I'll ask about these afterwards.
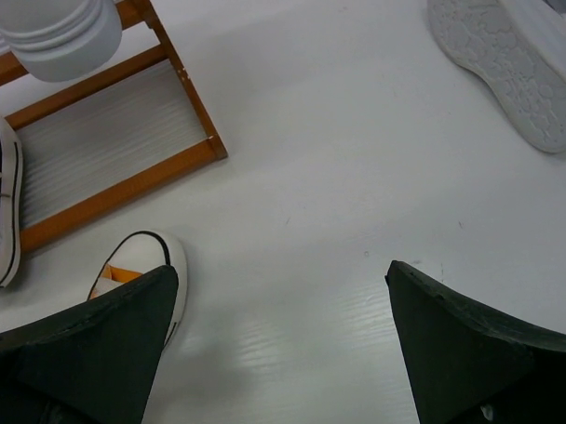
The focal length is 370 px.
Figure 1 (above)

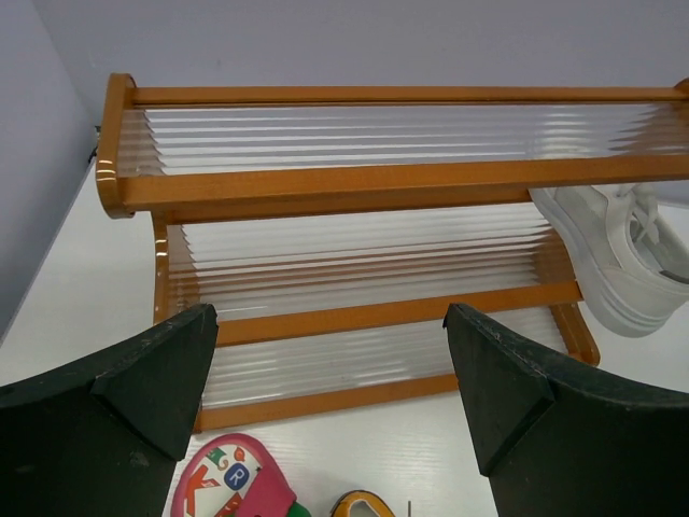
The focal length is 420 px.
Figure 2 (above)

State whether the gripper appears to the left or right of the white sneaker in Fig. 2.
left
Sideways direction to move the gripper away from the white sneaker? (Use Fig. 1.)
right
